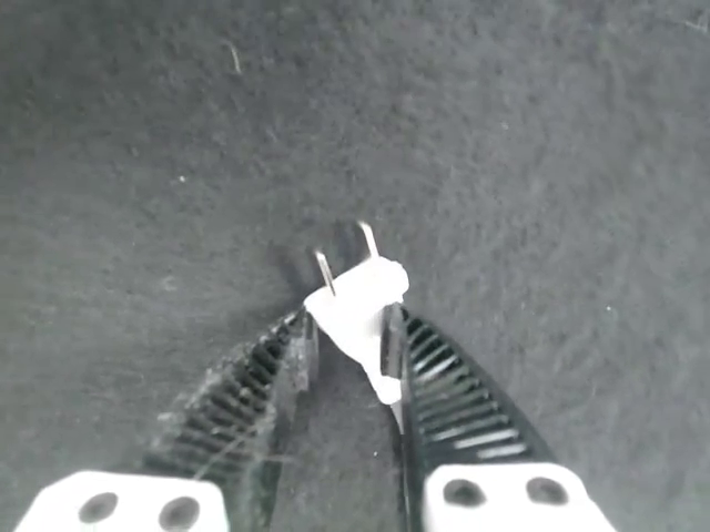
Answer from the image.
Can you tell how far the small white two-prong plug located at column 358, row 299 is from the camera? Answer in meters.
Close to 0.122 meters.
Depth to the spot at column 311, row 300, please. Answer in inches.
Looks like 4.9 inches.
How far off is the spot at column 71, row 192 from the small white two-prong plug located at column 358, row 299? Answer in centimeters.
It comes to 6.7 centimeters.
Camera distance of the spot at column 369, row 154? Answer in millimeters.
About 114 millimeters from the camera.
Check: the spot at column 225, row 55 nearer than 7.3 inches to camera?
yep
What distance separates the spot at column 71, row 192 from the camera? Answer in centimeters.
Its depth is about 10.7 centimeters.
